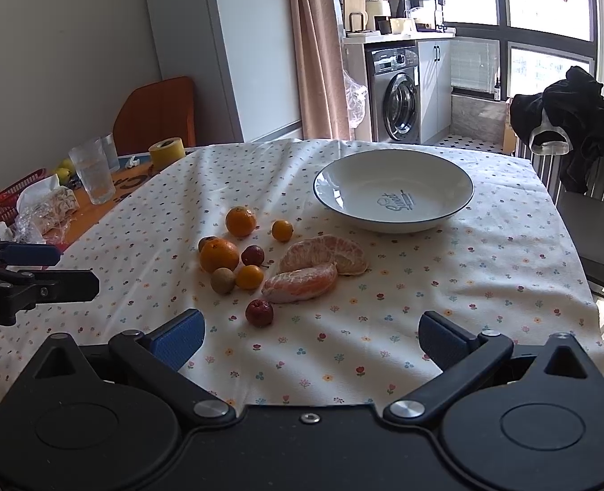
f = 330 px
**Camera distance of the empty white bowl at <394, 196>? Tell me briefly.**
Depth: 43.9 cm.

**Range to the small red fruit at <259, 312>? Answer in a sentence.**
The depth is 29.0 cm.

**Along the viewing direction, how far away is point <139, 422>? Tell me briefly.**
Around 5.0 cm.

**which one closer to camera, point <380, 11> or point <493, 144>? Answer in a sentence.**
Point <380, 11> sits closer.

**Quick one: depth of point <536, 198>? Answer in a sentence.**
I'd say 39.4 cm.

